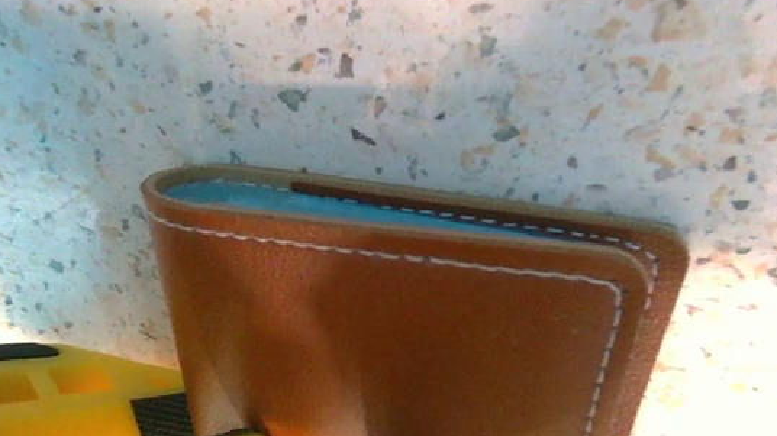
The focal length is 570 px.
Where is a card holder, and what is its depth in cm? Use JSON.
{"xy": [460, 345], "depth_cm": 7.7}
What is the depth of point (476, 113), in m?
0.078
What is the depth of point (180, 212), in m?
0.081
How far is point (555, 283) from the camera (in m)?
0.069
